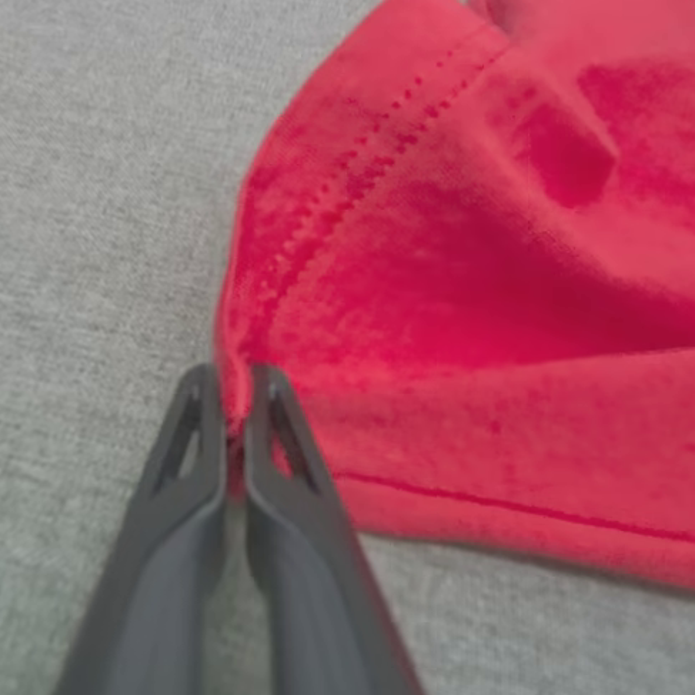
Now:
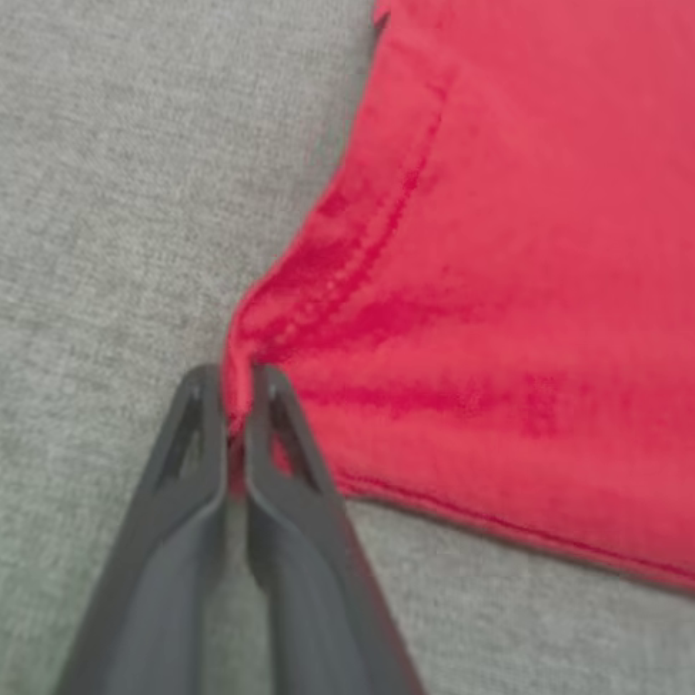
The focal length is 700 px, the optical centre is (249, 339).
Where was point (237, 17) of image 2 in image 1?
hidden
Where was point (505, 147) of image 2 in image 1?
[621, 496]
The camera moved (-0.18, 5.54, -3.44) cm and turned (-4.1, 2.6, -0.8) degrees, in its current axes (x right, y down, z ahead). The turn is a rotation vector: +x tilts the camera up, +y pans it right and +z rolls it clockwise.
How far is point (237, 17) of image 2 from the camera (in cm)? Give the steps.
In image 1: hidden, so can't triangulate
Depth ≈ 16.4 cm
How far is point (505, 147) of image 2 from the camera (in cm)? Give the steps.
In image 1: (621, 496)
Lens distortion: small
With the camera's turn undone = (621, 496) rotated by (4.1, -2.6, 0.8) degrees = (575, 446)
Shift in y = 446 − 147 = 299 px
Pixels from centre = 446 − 339 = 107 px
Depth = (focal length × move down − pixels from centre × move ahead) ÷ shift = (700 × 5.54 − 107 × (-3.44)) ÷ 299 = (3878 − (-368.08)) ÷ 299 = 4246.08 ÷ 299 = 14.2 cm
